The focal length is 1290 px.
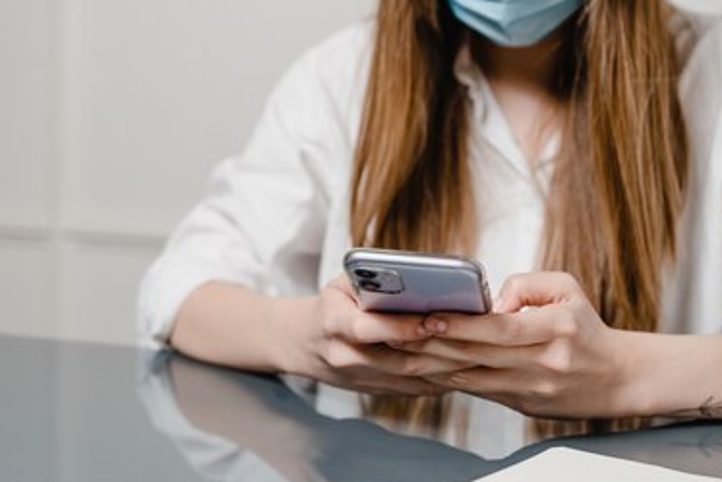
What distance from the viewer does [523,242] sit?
1.39 m

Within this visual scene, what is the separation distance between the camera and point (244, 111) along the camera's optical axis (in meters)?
2.10

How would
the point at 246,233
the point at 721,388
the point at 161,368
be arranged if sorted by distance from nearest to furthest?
the point at 721,388 → the point at 161,368 → the point at 246,233

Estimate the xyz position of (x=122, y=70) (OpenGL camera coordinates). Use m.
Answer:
(-0.40, 0.29, -2.17)

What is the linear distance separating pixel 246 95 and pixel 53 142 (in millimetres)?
380

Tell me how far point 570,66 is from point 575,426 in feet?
1.81

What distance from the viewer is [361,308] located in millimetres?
993

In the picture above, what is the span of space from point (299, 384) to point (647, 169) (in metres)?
0.42

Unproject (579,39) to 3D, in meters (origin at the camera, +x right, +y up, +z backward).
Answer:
(0.24, 0.22, -1.39)

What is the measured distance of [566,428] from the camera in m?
1.02

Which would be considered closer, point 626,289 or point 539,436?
point 539,436

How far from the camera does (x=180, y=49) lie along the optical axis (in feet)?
6.97

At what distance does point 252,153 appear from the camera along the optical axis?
60.5 inches

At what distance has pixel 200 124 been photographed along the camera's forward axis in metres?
2.13

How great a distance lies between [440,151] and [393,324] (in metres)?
0.47

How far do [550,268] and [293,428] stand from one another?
46cm

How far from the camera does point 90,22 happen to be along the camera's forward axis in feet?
7.19

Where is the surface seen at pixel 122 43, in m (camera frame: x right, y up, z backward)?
(-0.40, 0.33, -2.17)

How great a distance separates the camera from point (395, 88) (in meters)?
1.39

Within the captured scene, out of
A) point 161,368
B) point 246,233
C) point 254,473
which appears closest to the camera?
point 254,473

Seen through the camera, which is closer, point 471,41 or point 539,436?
point 539,436

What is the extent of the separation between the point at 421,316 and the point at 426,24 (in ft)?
1.79

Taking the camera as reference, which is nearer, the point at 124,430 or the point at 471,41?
the point at 124,430
